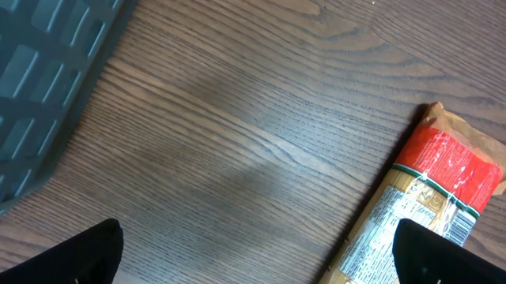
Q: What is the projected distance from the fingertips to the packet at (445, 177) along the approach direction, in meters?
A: About 0.101 meters along the axis.
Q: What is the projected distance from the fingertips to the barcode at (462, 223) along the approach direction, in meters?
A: About 0.087 meters along the axis.
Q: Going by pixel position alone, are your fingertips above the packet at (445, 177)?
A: No.
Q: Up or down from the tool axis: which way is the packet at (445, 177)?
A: For pointing at the packet at (445, 177), the required vertical shift in the gripper frame is down.
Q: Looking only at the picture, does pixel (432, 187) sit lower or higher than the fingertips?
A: Pixel (432, 187) is higher in the picture.
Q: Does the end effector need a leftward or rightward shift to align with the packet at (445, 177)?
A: Going by the photo, right.
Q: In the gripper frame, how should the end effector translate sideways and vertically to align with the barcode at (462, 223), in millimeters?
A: To center the barcode at (462, 223) on the tool axis, the gripper moves 171 millimeters to the right and 79 millimeters down.
